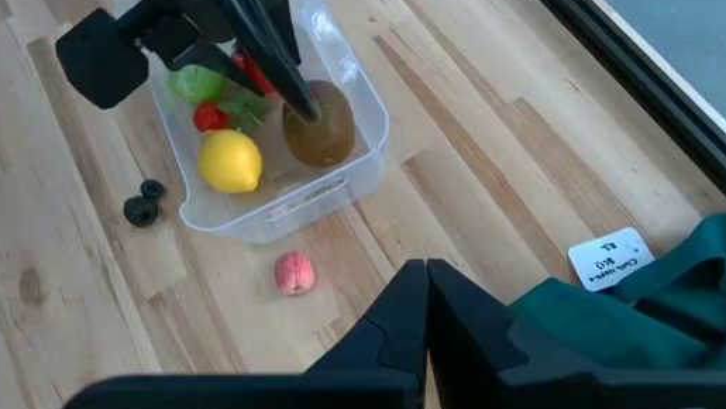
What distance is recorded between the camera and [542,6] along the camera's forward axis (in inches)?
15.76

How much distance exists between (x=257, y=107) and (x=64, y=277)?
0.200 metres

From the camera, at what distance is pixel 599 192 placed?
1.120ft

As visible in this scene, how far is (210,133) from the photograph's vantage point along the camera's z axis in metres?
0.347

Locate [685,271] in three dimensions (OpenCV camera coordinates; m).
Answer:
(0.203, 0.042, 0.277)

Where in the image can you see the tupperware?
(351,157)

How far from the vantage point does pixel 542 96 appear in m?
0.371

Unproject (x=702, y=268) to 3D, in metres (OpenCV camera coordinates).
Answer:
(0.222, 0.042, 0.289)

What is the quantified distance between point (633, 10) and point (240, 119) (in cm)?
144.5

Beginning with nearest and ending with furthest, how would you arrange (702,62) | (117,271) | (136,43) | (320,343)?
1. (136,43)
2. (320,343)
3. (117,271)
4. (702,62)

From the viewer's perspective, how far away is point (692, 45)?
129.7 centimetres

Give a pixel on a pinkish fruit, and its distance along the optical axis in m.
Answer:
[295,272], 0.331 m

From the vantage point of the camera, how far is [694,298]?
283mm

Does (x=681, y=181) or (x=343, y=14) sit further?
(x=343, y=14)

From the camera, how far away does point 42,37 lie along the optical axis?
1.463ft

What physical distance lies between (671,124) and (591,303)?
177 millimetres

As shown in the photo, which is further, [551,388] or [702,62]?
[702,62]

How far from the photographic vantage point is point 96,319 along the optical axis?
13.75 inches

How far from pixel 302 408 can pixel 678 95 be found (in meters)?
0.413
